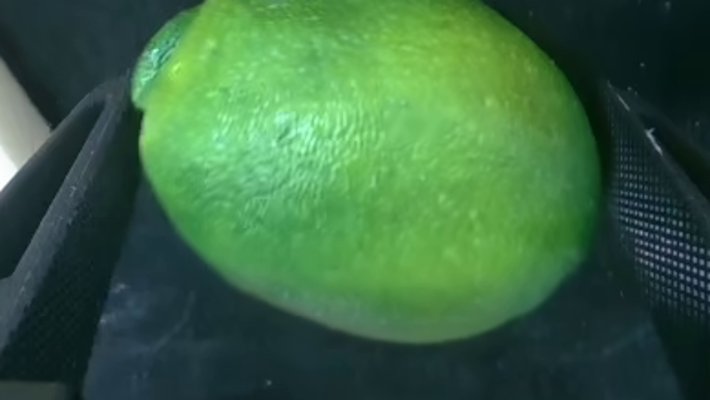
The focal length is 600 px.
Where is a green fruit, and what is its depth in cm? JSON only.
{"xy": [369, 156], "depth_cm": 8.2}
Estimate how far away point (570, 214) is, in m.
0.091
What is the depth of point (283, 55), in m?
0.087
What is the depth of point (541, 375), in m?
0.161
